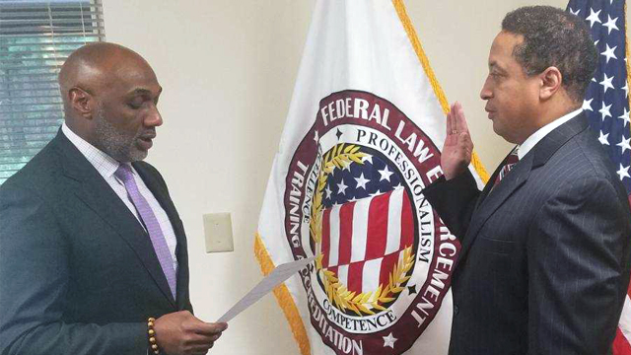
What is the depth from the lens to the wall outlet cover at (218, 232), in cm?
229.7
